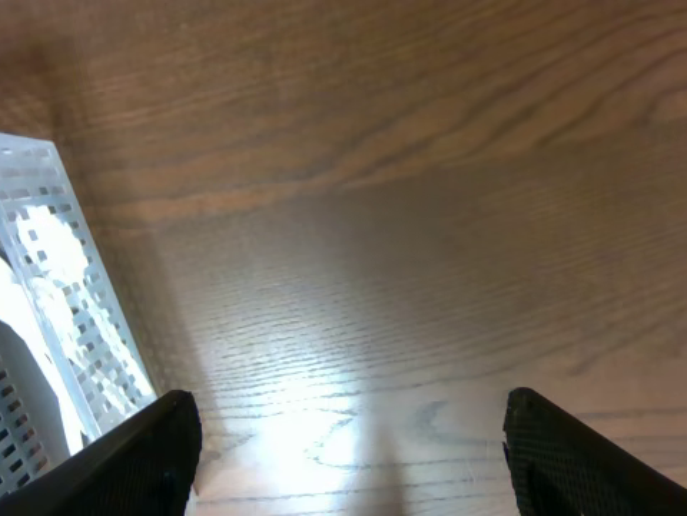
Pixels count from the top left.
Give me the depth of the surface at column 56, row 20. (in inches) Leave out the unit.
12.7
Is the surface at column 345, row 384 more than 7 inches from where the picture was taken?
yes
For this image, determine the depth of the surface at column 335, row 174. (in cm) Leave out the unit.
33.7
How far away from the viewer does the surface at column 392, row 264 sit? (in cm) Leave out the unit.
35.0
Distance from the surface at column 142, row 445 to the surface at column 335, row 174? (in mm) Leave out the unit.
282
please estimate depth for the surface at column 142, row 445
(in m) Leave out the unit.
0.071
